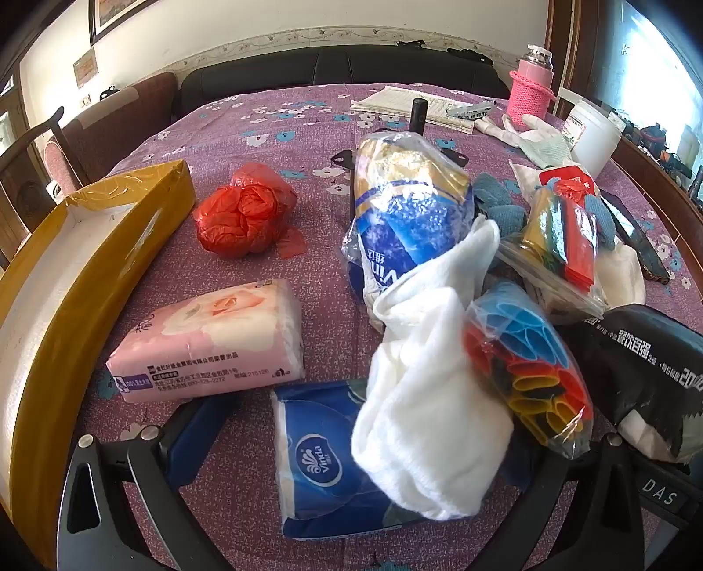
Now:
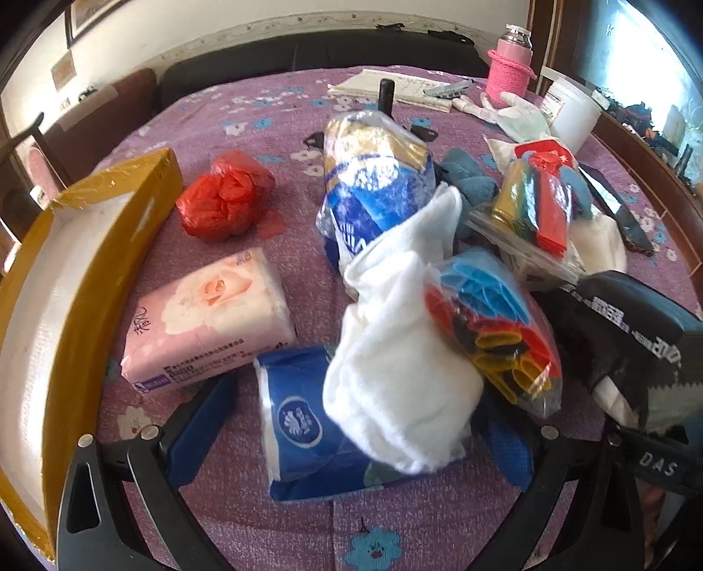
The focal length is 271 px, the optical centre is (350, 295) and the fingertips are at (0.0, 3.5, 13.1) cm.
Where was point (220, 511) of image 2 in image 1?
[225, 537]
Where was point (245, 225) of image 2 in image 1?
[265, 243]
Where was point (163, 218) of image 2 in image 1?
[171, 230]
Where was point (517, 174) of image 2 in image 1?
[544, 202]
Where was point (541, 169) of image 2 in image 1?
[567, 198]
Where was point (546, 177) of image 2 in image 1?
[572, 206]
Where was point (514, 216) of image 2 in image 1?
[544, 248]
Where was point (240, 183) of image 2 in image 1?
[261, 198]
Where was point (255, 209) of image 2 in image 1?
[275, 227]
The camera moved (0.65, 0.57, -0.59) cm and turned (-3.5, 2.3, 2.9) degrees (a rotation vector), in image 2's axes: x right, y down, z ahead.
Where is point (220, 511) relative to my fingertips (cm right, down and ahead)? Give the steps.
Same point in image 1: (225, 537)
Lens distortion: too large to triangulate
Depth ≈ 7.7 cm
Right of the camera ≈ -5.5 cm
Down from the camera ≈ 9.2 cm
From the fingertips = (right, down, depth) - fingertips = (-5.5, 9.2, 7.7) - (0.0, 3.5, 13.1) = (-5.5, 5.7, -5.4) cm
Would the fingertips close on that exact spot? no
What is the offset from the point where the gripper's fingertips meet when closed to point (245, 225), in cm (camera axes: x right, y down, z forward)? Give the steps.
Same point in image 1: (265, 243)
Lens distortion: small
With the camera's turn undone = (265, 243) rotated by (3.5, -2.3, -2.9) degrees = (249, 230)
Parallax in y = 230 - 225 = 5 px, too small to triangulate
Depth ≈ 15.3 cm
Right of the camera ≈ -6.4 cm
Down from the camera ≈ -4.3 cm
From the fingertips = (right, down, depth) - fingertips = (-6.4, -4.3, 15.3) - (0.0, 3.5, 13.1) = (-6.4, -7.8, 2.2) cm
Would the fingertips close on that exact spot? no
